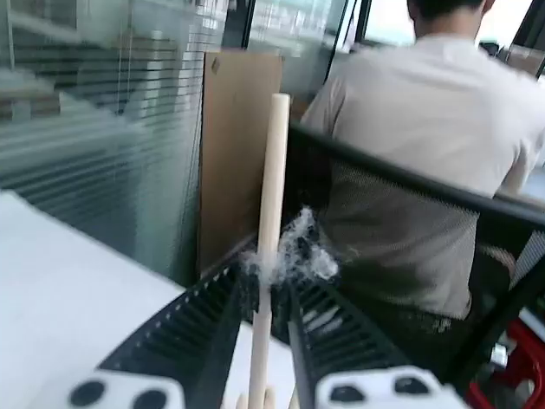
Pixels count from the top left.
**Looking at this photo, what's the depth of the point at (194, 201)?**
Roughly 137.9cm.

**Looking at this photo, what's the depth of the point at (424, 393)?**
Roughly 7.6cm.

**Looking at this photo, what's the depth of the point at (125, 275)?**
Roughly 59.1cm.

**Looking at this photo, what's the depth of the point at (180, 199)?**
Roughly 131.7cm.

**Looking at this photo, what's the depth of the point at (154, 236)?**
Roughly 126.9cm.

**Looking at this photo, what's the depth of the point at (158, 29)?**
Roughly 102.4cm.

